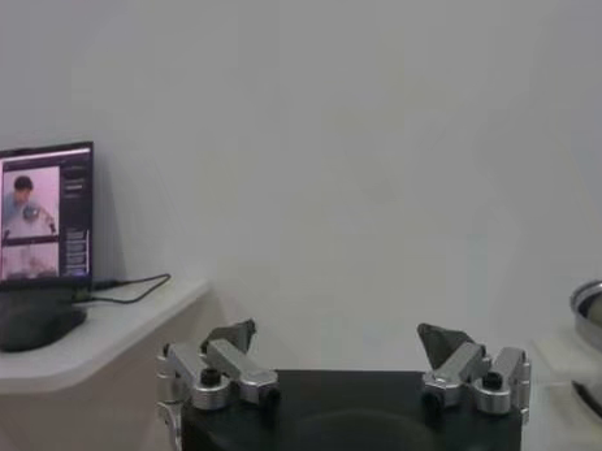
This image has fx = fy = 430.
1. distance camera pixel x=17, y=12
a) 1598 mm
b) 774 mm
b)
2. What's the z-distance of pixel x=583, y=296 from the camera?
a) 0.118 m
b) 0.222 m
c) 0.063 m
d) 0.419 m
d)
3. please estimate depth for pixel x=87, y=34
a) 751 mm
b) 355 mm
a)
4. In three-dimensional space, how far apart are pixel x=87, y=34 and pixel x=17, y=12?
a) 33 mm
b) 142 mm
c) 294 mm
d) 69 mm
b)
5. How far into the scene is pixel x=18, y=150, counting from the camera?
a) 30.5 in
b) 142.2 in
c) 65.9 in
a)
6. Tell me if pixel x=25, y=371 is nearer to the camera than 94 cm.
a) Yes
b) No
a)
